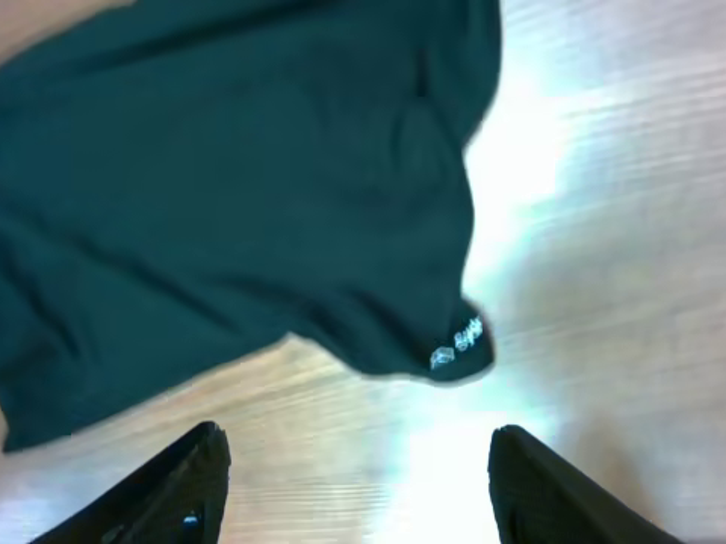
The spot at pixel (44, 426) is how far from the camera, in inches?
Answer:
It's about 20.5in away.
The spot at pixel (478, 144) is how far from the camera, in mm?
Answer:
378mm from the camera.
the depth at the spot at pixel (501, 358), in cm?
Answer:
Its depth is about 39.0cm.
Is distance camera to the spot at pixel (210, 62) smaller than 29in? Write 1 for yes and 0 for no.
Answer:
1
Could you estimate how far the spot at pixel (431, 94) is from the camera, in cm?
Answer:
About 38.3cm.
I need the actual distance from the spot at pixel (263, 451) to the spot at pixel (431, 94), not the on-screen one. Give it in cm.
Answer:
Somewhere around 34.6cm.
